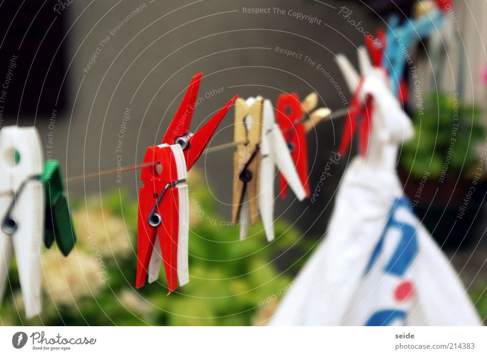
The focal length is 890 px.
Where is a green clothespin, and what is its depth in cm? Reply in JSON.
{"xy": [56, 210], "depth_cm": 37.7}
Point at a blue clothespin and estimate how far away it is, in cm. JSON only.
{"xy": [406, 42], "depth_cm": 64.3}
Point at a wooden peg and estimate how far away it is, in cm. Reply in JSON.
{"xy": [246, 157], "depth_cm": 45.2}
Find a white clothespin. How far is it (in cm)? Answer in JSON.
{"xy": [268, 170], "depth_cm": 45.6}
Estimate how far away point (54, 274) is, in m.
0.59
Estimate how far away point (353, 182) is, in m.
0.58
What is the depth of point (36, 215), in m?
0.37
